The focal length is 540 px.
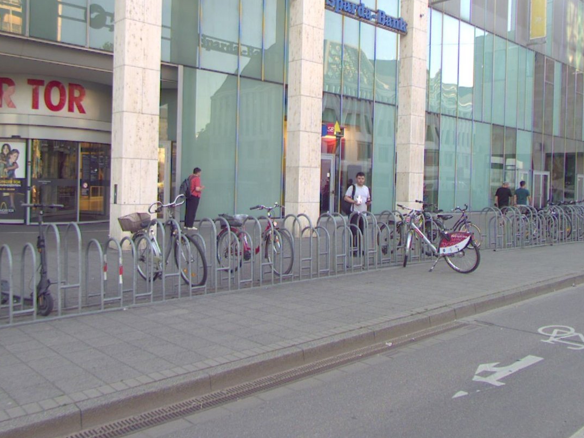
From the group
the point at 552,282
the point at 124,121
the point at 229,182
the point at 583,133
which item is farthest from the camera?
the point at 583,133

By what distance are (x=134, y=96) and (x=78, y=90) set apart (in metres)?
5.47

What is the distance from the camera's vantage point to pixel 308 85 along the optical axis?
46.2 feet

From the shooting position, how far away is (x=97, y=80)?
604 inches

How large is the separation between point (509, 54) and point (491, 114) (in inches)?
145

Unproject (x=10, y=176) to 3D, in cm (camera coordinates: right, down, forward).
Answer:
(-807, -118, 1469)

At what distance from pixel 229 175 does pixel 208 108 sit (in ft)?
6.96

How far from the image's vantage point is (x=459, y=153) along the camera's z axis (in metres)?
26.2

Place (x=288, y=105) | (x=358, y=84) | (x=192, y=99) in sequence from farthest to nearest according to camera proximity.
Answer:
(x=358, y=84)
(x=192, y=99)
(x=288, y=105)

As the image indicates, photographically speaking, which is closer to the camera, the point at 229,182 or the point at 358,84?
the point at 229,182

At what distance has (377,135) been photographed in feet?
71.2

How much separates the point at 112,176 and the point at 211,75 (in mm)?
6179

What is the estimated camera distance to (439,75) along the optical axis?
80.8 ft

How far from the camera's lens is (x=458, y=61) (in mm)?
25916

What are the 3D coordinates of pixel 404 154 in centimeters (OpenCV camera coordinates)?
(365, -205, 1785)

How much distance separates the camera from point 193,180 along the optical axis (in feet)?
48.5

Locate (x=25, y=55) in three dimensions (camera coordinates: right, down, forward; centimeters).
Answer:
(-656, -386, 1246)

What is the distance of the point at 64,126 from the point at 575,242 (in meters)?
14.3

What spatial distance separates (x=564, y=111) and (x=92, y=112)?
3020 cm

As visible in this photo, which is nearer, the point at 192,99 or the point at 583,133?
the point at 192,99

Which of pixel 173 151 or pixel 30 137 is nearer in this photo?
pixel 30 137

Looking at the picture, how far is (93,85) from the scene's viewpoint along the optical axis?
15321mm

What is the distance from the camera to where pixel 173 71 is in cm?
1526
